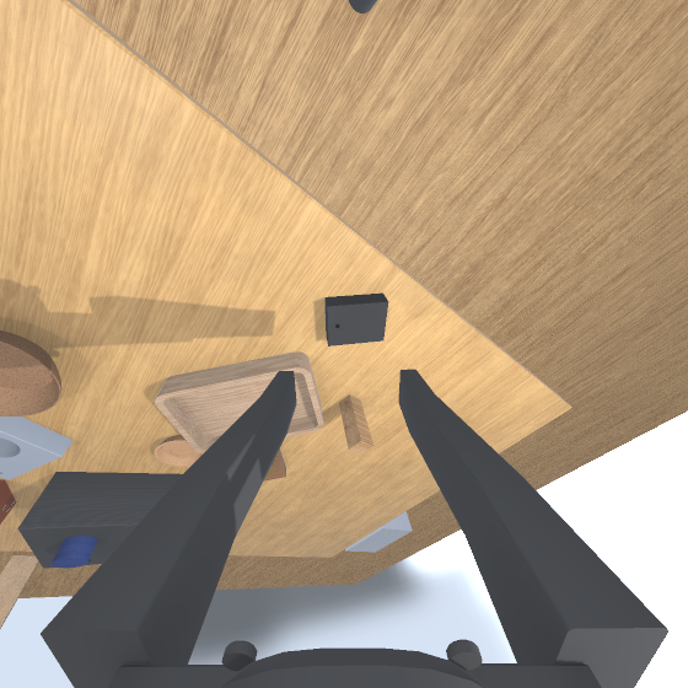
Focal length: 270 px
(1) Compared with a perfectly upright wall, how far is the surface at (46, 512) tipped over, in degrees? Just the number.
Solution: 0
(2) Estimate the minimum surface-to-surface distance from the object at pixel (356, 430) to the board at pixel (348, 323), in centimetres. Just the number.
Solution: 10.0
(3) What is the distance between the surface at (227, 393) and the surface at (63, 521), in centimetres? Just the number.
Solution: 25.4
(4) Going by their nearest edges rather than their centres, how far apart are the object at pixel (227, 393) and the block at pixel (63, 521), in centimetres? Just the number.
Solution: 10.2
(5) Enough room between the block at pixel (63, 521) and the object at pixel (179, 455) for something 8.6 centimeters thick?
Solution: no
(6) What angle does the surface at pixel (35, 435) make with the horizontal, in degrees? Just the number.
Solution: 90
